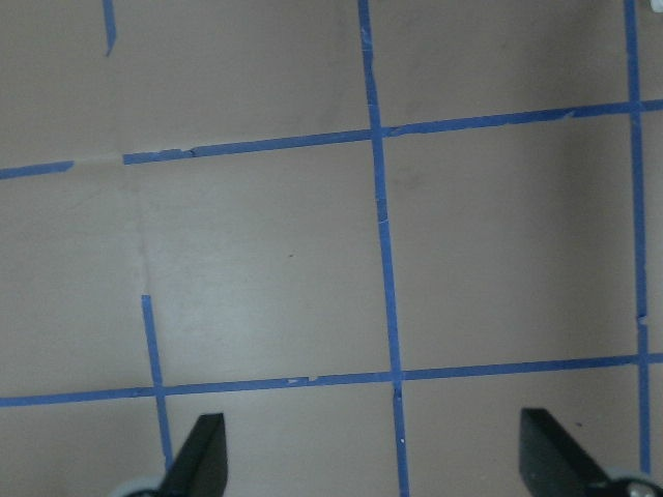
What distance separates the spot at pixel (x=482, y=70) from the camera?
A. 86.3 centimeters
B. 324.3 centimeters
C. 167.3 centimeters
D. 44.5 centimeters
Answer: D
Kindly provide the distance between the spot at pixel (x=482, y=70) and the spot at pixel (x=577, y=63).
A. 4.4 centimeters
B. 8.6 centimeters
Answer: B
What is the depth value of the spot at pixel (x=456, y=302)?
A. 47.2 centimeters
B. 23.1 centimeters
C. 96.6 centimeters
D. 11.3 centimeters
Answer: A
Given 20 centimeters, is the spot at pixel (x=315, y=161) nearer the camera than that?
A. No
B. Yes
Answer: A
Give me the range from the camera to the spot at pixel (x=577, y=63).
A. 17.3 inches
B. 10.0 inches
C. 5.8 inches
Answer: A
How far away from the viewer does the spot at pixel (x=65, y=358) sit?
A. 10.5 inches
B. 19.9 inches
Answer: B
